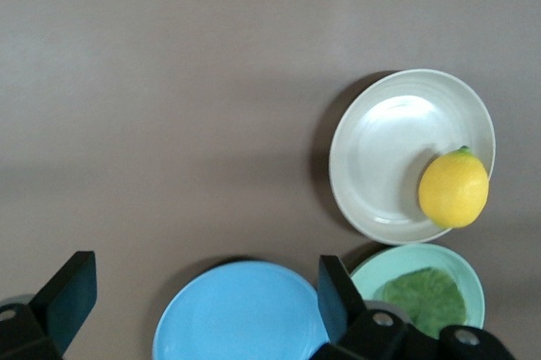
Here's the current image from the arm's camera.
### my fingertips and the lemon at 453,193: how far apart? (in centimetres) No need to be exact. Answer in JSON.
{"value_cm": 33}

